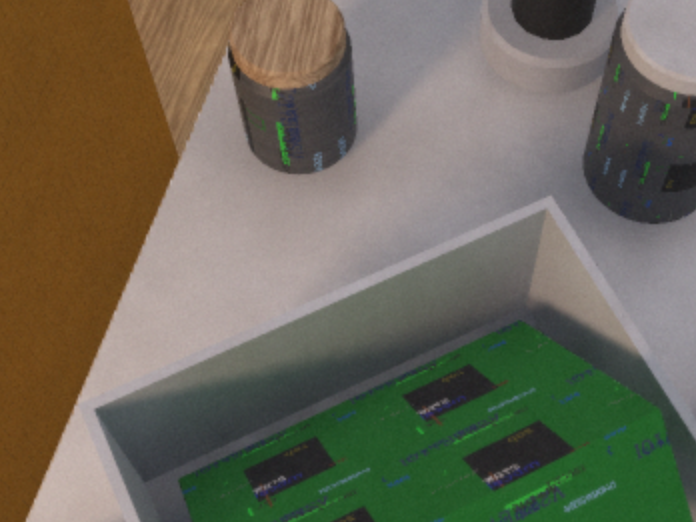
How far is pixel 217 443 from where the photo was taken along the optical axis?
663 millimetres

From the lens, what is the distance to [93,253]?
4.354 feet

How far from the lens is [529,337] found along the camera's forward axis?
622 mm

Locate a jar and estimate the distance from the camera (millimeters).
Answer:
(675,93), 614 millimeters

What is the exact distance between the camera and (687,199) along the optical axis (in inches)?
27.64

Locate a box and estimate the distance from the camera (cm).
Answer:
[429, 517], 48.9 cm

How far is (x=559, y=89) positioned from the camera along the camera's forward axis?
0.773 meters

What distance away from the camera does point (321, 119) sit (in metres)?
0.705

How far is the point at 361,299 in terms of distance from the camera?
59.2cm

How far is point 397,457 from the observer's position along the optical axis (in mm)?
549
